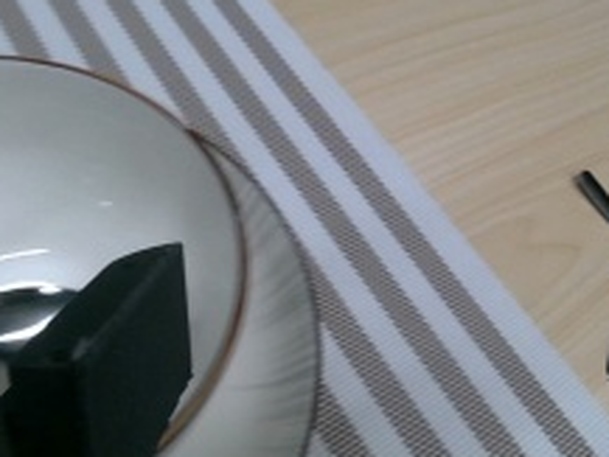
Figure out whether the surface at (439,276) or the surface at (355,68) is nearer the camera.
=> surface at (439,276)
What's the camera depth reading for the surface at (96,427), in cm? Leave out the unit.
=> 6.9
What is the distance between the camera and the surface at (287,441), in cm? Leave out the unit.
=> 16.9
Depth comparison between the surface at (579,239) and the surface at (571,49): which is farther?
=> surface at (571,49)
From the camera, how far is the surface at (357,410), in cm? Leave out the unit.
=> 20.2
